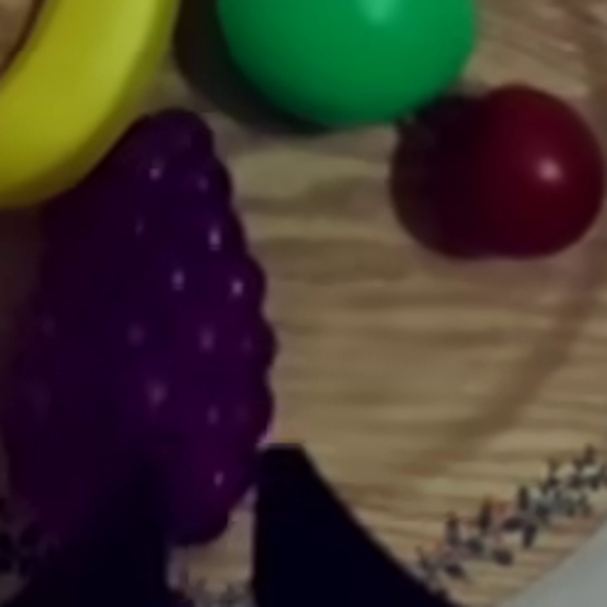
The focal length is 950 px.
**Would pushing the small red fruit at pixel (517,172) to the left, as seen from the camera, move it toward the banana?**
yes

**Which direction, right or left in the image, do you nudge the banana to move it nearer the small red fruit at pixel (517,172)?**
right

**Taking the top-left corner as the origin, which would have the minimum y pixel coordinate, the banana or the small red fruit at pixel (517,172)?**
the banana

